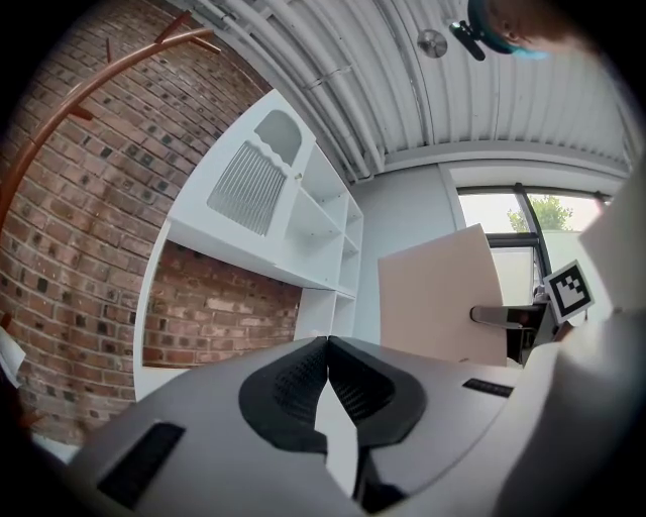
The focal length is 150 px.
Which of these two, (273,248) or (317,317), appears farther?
(317,317)

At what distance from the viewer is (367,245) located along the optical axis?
143.9 centimetres

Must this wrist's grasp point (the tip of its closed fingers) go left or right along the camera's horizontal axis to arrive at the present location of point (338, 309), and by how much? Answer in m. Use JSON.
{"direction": "right", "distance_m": 0.080}

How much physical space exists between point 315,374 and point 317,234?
0.857 m

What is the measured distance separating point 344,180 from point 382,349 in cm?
189.1

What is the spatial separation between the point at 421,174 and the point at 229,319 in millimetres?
2047

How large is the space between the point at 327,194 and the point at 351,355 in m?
1.024

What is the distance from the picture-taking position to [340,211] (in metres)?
0.908

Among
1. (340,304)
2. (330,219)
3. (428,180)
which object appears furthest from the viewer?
(428,180)

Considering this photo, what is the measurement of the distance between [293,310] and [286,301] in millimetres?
93

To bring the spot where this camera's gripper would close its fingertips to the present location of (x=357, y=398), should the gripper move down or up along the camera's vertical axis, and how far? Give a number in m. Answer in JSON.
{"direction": "down", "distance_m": 0.026}

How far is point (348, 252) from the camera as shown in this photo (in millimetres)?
1106

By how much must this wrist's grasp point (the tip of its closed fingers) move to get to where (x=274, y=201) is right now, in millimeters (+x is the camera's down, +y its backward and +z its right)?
(-234, -335, -168)

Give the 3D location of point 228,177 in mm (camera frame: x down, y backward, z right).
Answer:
(-208, -320, -245)

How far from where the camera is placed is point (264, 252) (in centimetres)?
40.5

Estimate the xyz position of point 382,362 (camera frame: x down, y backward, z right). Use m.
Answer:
(0.052, -0.067, 0.029)

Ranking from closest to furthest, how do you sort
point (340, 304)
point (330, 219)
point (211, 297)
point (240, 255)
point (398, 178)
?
point (240, 255) → point (211, 297) → point (330, 219) → point (340, 304) → point (398, 178)

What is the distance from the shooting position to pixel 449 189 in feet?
3.774

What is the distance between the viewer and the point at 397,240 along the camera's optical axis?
1.307 m

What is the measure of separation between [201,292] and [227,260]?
7.27 inches

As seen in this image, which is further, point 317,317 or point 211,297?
point 317,317

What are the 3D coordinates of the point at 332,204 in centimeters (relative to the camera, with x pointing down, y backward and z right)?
(-36.0, -96.5, 4.5)

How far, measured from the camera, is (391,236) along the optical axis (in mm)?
1346

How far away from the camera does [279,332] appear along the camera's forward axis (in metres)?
0.822

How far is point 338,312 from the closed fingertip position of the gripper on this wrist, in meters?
0.943

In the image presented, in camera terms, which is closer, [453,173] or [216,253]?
[216,253]

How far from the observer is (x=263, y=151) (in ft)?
1.299
